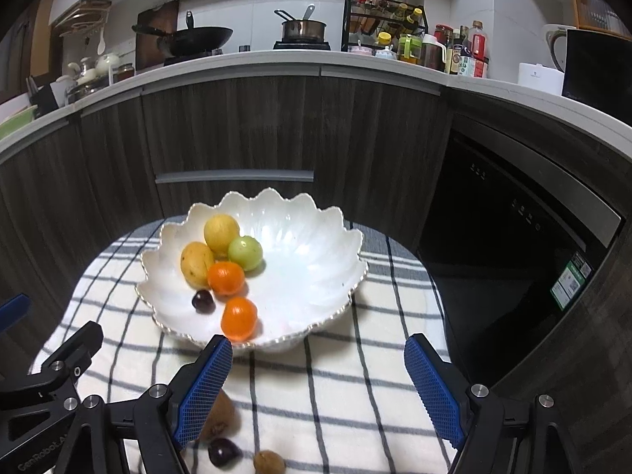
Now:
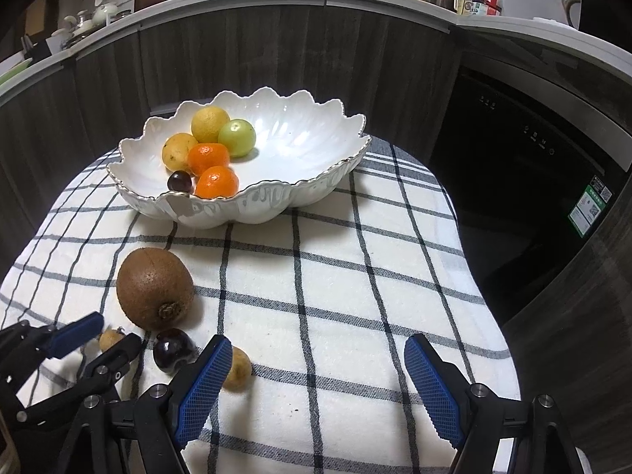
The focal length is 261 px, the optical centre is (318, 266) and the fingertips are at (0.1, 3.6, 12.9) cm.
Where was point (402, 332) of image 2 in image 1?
[392, 430]
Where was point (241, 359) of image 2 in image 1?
[274, 457]
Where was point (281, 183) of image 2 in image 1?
[298, 332]
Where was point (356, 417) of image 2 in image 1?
out of view
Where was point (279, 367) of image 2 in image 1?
[303, 460]
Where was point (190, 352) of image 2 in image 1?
[238, 454]
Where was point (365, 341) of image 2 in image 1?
[364, 439]
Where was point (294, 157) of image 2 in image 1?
[300, 268]
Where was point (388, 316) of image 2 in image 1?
[381, 418]
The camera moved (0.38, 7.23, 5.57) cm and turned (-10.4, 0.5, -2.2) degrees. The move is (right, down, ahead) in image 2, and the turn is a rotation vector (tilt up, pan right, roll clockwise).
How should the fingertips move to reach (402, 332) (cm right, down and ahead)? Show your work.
Same point in image 1: (392, 430)
Lens distortion: too large to triangulate
Depth by eye ≈ 17.7 cm
Right of the camera ≈ 6.1 cm
Down from the camera ≈ 4.8 cm
Offset = (right, down, depth) - fingertips = (6.1, 4.8, 17.7) - (0.1, 3.6, 12.9) = (6.0, 1.2, 4.8) cm
Is that point where the fingertips would close? no
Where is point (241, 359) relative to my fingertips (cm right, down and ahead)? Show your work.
Same point in image 1: (274, 457)
Lens distortion: too large to triangulate
Depth by eye ≈ 13.8 cm
Right of the camera ≈ -4.4 cm
Down from the camera ≈ 5.3 cm
Offset = (right, down, depth) - fingertips = (-4.4, 5.3, 13.8) - (0.1, 3.6, 12.9) = (-4.5, 1.7, 0.9) cm
Is that point where the fingertips would close? no
